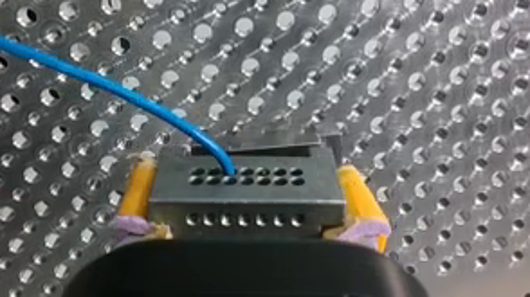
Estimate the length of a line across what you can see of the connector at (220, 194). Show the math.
Real size ≈ 4.4 cm
Endpoints: (144, 201), (340, 185)
Apparent size = √((340 - 144)² + (201 - 185)²) = 197 px
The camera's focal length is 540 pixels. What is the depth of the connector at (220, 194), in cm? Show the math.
Distance from the camera = focal length × real size / apparent size = 540 × 4.4 / 197 = 12.1 cm
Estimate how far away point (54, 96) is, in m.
0.273
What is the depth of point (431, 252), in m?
0.303
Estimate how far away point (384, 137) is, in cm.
27.7
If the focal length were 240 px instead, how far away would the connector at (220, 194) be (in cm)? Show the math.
Distance from the camera = focal length × real size / apparent size = 240 × 4.4 / 197 = 5.4 cm
